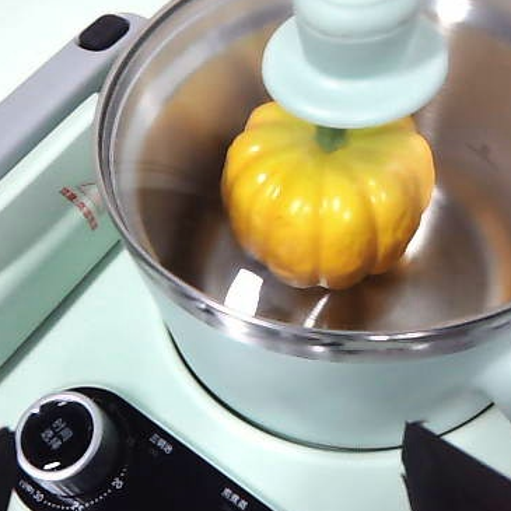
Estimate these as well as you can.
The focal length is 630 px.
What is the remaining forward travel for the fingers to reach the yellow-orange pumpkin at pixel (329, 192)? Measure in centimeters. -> I'd say 11.7 cm.
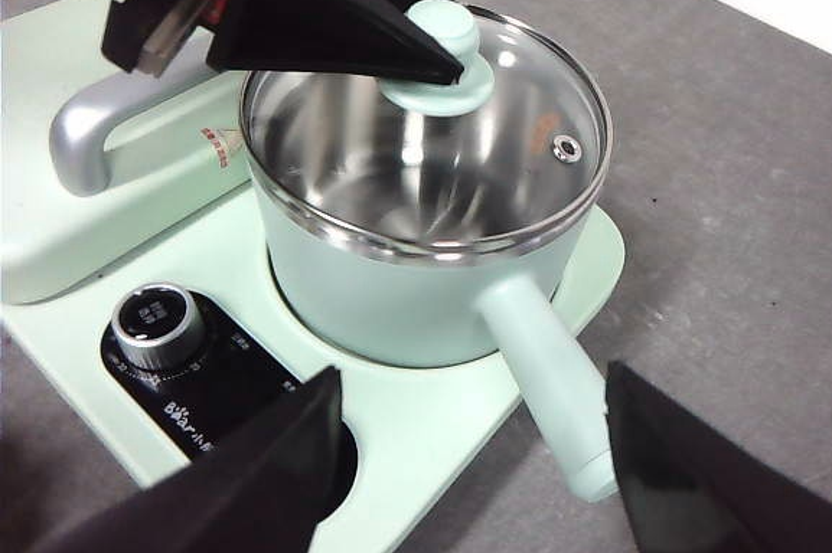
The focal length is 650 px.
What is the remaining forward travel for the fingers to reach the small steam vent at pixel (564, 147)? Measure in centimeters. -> I'd say 15.9 cm.
